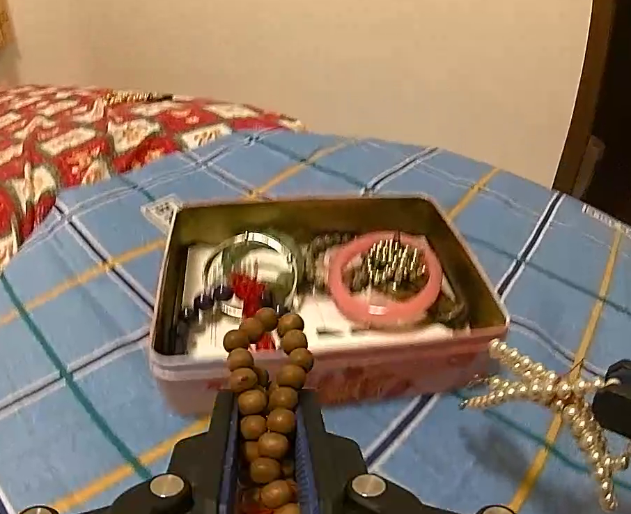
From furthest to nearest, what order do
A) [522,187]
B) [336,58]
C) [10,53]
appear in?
[10,53]
[336,58]
[522,187]

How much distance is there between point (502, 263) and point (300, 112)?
54.25 inches

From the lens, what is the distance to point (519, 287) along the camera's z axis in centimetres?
31.5

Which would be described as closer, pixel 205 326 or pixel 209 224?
pixel 205 326

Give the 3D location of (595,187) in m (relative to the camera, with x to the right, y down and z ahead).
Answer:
(1.331, -0.348, 1.700)

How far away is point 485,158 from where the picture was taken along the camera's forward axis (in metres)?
1.31

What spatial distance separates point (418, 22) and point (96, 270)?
4.114 feet

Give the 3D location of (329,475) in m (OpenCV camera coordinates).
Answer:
(0.004, 0.046, 0.083)

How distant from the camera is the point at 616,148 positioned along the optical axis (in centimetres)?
157.4

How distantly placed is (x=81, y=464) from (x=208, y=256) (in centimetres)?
18.4

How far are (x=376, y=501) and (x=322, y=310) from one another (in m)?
0.22

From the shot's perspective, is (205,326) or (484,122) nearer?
(205,326)

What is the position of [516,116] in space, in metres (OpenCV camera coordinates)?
(0.631, -0.439, 1.180)

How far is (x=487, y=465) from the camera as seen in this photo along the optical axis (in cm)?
20.1

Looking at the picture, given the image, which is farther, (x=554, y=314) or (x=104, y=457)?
(x=554, y=314)

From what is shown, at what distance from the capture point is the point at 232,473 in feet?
0.28

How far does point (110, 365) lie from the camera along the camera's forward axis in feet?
0.78

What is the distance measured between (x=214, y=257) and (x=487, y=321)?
196 mm

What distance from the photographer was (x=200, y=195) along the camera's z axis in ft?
1.30

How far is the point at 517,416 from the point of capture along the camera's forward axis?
0.23m

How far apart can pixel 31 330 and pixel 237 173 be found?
0.26 metres

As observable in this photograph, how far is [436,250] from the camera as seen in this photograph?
33.6 cm

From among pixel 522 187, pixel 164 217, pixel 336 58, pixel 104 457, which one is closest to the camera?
pixel 104 457
